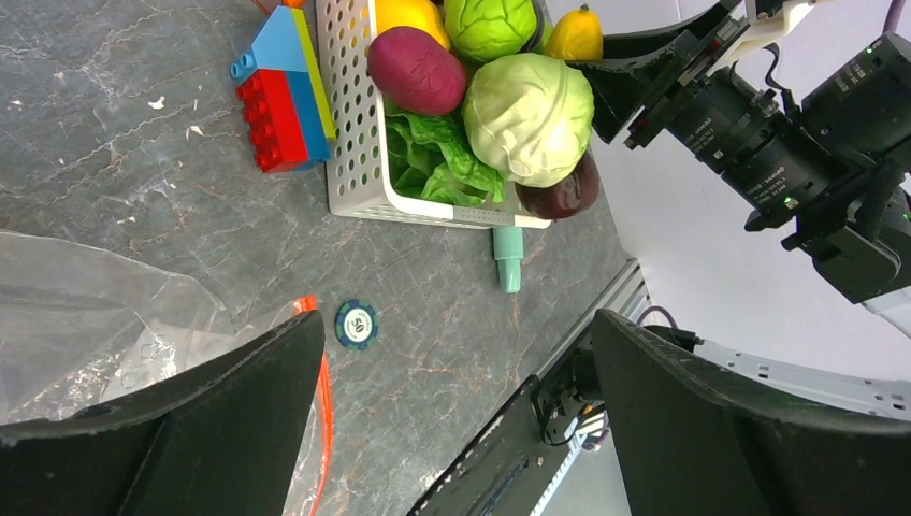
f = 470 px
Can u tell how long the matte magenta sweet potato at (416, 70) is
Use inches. around 2.8 inches
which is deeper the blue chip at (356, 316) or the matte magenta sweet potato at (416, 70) the blue chip
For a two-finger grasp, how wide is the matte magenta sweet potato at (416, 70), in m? around 0.045 meters
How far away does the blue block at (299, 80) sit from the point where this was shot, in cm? around 32.8 centimeters
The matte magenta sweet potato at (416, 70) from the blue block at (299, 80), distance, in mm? around 98 millimeters
